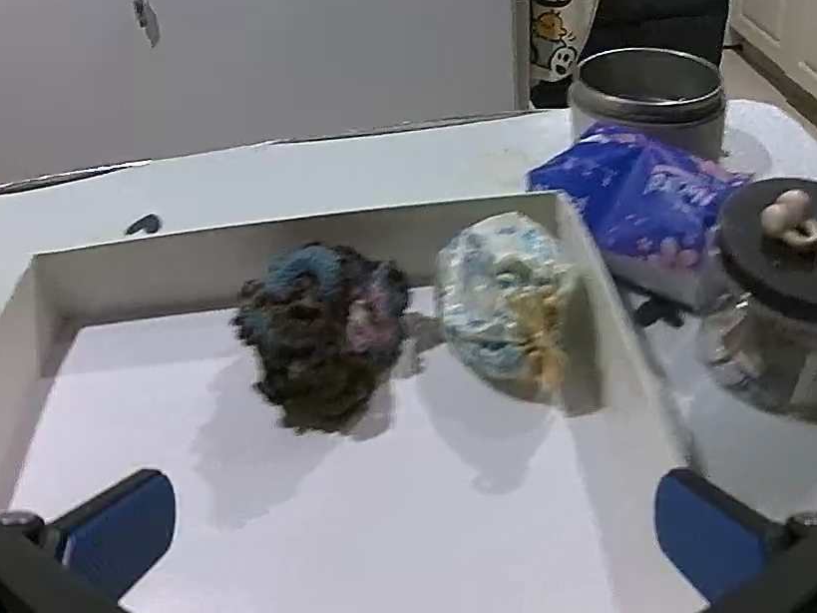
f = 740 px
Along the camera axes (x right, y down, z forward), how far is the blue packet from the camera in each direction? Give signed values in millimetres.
(124, -55, 396)
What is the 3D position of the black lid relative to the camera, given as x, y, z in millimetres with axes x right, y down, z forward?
(165, 3, 293)
